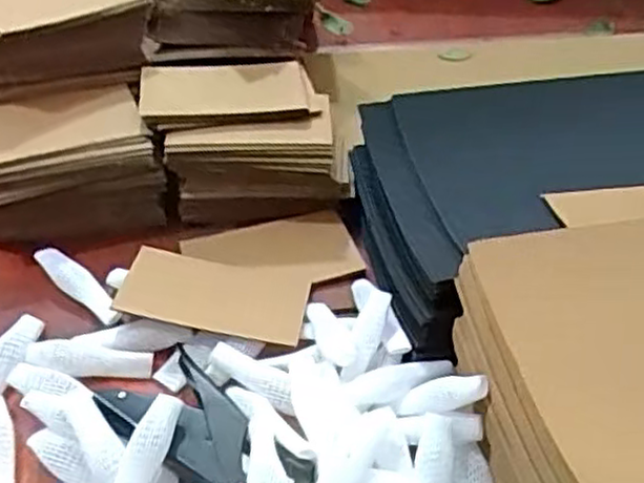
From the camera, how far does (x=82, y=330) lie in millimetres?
600

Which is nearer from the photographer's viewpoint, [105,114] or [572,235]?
[572,235]

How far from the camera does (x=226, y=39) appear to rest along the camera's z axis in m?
0.750

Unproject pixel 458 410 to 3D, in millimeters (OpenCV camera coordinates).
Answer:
(93, 115, 511)

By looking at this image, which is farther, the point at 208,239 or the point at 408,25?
the point at 408,25

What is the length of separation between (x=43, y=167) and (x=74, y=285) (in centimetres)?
10.1

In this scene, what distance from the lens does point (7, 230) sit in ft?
2.174

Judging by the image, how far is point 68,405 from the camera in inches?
20.62

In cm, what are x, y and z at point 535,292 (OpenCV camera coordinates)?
(14.6, 3.5, 51.2)

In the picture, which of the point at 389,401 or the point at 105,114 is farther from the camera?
the point at 105,114

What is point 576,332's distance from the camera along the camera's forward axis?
0.530 m

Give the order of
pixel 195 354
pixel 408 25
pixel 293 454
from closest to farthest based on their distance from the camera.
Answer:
pixel 293 454 → pixel 195 354 → pixel 408 25

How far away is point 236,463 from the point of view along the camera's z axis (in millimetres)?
496

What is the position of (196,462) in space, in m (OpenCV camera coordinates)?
(-0.082, 0.145, 0.501)

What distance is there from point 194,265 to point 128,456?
7.61 inches

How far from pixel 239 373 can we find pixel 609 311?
26.8cm

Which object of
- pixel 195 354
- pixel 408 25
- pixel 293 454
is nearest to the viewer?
pixel 293 454

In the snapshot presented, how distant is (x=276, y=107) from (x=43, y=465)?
1.123ft

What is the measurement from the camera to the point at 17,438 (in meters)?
0.524

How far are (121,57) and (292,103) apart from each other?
17.0 cm

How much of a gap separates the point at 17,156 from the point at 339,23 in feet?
1.607

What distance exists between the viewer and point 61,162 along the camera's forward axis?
25.26 inches

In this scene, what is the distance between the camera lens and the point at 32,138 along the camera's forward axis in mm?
640
